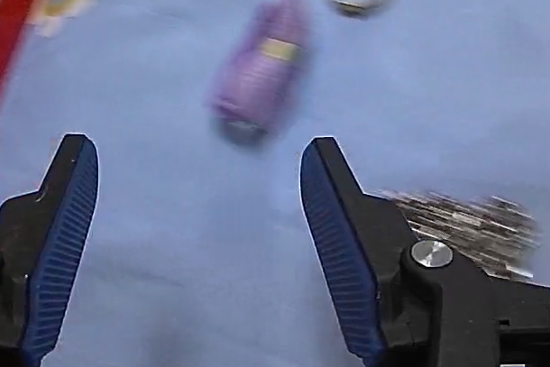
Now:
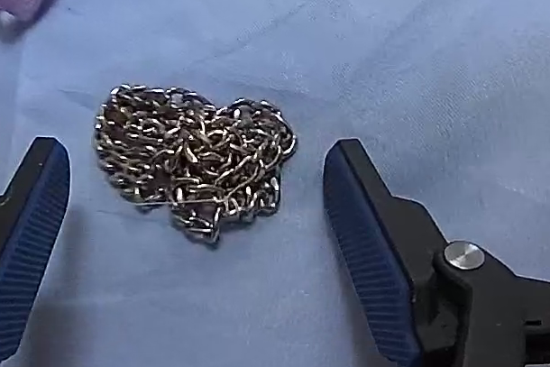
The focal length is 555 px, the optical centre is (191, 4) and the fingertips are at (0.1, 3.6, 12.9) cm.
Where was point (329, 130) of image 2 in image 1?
out of view
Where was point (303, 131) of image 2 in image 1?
[544, 223]
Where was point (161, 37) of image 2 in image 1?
[406, 142]
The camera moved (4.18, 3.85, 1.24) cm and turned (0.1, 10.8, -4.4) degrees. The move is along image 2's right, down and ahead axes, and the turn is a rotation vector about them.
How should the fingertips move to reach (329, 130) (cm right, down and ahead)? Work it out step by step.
In image 1: out of view, so can't triangulate
Depth: about 12.6 cm
Right of the camera: about 3.3 cm
Down from the camera: about 3.0 cm
Offset = (right, down, depth) - fingertips = (3.3, 3.0, 12.6) - (0.1, 3.6, 12.9) = (3.2, -0.6, -0.3) cm
Would closing now pinch that exact spot? maybe
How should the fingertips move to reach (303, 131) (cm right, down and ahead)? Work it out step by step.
In image 1: (544, 223)
Lens distortion: too large to triangulate
Depth: about 12.8 cm
Right of the camera = (x - centre x) * depth / focal length = (303 - 191) * 12.8 / 555 = 2.6 cm
Down from the camera = (y - centre y) * depth / focal length = (131 - 4) * 12.8 / 555 = 2.9 cm
Offset = (right, down, depth) - fingertips = (2.6, 2.9, 12.8) - (0.1, 3.6, 12.9) = (2.5, -0.7, -0.1) cm
Would closing now pinch that exact spot? maybe
